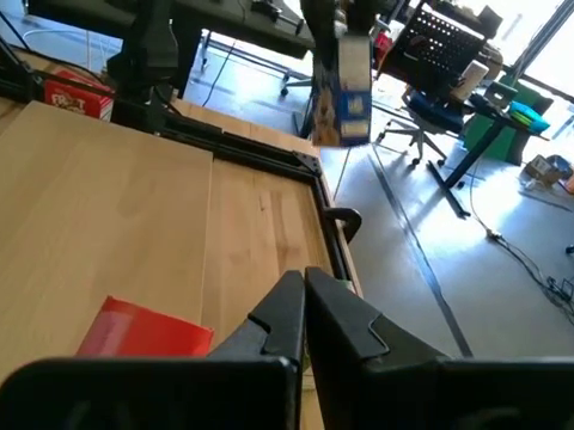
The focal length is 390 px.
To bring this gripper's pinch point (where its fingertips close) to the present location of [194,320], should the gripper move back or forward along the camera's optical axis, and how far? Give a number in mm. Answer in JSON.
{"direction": "forward", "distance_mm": 178}

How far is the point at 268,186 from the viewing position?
2.435 ft

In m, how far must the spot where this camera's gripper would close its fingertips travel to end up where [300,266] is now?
0.503

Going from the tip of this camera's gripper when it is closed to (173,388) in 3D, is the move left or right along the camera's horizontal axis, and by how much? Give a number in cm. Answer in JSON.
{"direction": "left", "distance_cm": 1.6}

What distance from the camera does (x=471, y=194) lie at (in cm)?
375.4

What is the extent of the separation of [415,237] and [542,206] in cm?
244.4

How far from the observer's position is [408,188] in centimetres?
331.0

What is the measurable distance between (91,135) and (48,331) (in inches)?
8.89

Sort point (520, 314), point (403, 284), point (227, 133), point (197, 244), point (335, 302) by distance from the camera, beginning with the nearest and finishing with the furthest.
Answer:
1. point (335, 302)
2. point (197, 244)
3. point (227, 133)
4. point (403, 284)
5. point (520, 314)

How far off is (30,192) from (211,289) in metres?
0.252

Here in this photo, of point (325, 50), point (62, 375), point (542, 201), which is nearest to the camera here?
point (62, 375)

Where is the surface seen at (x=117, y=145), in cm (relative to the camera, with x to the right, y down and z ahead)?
(-17.8, -7.3, 40.0)

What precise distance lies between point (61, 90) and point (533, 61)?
4.961 metres

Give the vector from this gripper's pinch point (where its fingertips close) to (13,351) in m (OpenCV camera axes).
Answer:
(-0.167, 0.062, 0.110)

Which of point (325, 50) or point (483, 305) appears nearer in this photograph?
point (325, 50)

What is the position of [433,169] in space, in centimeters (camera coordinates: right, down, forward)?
(140.4, -44.2, 379.2)

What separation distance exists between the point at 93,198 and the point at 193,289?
121 millimetres

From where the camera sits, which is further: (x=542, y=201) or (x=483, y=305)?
(x=542, y=201)

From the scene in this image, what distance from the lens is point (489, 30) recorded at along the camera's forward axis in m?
2.359

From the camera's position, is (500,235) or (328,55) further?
(500,235)

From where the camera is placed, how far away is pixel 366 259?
90.57 inches

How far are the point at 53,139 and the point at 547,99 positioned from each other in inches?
196.58

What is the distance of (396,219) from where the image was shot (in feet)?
9.236

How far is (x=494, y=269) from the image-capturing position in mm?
2826

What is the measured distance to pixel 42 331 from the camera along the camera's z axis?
0.234 metres

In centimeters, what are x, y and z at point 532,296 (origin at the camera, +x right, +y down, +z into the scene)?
(169.9, 56.8, 274.2)

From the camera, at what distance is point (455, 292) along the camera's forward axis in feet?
7.881
